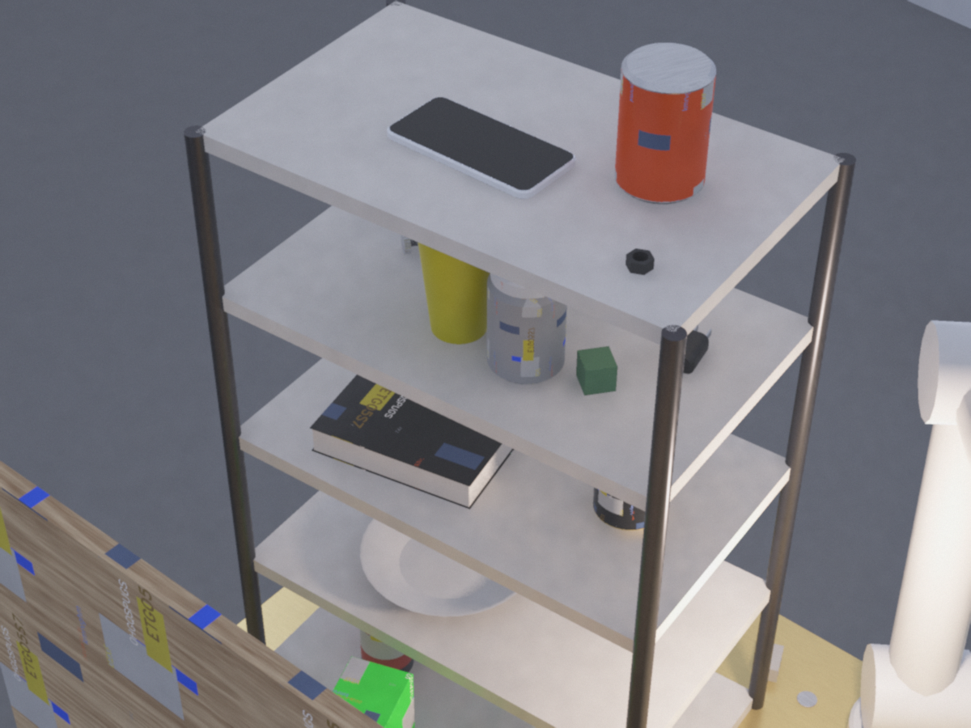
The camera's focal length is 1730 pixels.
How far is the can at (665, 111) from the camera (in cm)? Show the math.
Real size ≈ 12.6 cm
Endpoints: (660, 203), (670, 43)
Apparent size = √((670 − 660)² + (203 − 43)²) = 160 px
Distance = focal length × real size / apparent size = 1730 × 12.6 / 160 = 136.2 cm
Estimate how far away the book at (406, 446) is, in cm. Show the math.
Real size ≈ 17.8 cm
Endpoints: (326, 408), (487, 485)
Apparent size = √((487 − 326)² + (485 − 408)²) = 178 px
Distance = focal length × real size / apparent size = 1730 × 17.8 / 178 = 173.0 cm
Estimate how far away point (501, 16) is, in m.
4.62
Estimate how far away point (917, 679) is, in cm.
174.5
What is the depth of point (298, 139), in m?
1.47
